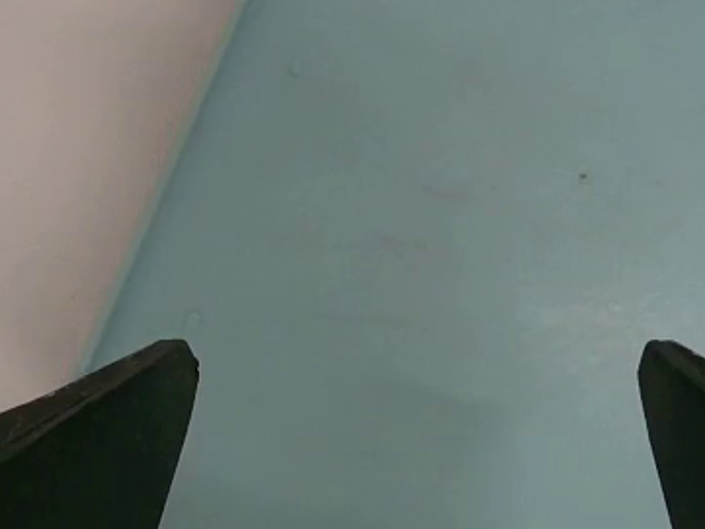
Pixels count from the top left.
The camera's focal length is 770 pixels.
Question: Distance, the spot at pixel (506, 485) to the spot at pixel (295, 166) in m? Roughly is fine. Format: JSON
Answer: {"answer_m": 0.11}

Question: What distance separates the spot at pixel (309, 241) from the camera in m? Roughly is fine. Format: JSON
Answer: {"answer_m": 0.22}

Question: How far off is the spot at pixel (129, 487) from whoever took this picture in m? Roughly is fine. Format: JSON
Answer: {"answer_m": 0.12}

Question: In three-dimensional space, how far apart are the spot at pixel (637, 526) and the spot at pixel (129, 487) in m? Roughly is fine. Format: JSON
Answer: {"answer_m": 0.15}

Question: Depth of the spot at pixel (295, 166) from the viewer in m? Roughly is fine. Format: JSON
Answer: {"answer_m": 0.23}

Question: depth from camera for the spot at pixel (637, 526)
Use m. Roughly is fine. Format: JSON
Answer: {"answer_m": 0.20}

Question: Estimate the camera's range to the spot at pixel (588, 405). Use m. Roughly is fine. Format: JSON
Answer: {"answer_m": 0.21}

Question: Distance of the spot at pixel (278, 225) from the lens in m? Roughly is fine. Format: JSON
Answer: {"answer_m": 0.22}

